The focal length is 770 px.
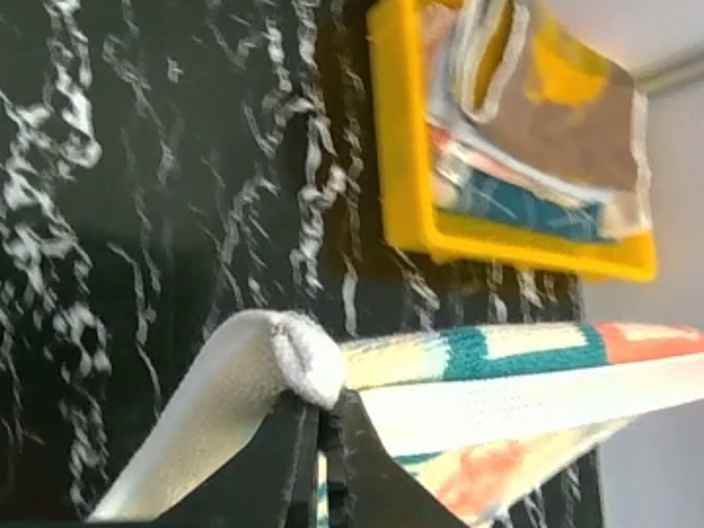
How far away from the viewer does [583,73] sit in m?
0.717

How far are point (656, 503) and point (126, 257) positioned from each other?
2.117ft

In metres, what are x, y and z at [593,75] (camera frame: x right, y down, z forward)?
(0.226, -0.176, 0.730)

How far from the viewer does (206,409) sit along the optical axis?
0.153 m

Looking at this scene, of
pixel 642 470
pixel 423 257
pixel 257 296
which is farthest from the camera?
pixel 642 470

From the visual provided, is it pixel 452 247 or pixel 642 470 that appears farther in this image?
pixel 642 470

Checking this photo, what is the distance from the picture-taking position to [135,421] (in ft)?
1.557

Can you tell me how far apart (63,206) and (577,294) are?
0.579 m

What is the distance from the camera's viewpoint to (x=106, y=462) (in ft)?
1.497

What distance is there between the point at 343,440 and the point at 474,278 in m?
0.636

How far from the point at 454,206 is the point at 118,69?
1.018 ft

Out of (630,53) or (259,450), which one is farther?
(630,53)

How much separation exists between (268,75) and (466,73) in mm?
154

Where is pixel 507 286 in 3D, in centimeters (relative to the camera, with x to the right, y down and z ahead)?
(15.5, 2.3, 76.7)

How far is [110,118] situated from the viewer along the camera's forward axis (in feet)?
1.665

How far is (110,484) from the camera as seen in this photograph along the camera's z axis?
456 mm

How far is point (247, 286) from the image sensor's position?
55.5 cm

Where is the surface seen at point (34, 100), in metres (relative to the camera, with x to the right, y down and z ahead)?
(-0.198, -0.101, 0.474)

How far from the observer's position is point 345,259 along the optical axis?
62.6cm

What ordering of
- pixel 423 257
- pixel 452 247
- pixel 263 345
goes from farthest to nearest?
1. pixel 423 257
2. pixel 452 247
3. pixel 263 345

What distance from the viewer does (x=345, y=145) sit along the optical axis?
65.2cm

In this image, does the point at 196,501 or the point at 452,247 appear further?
the point at 452,247
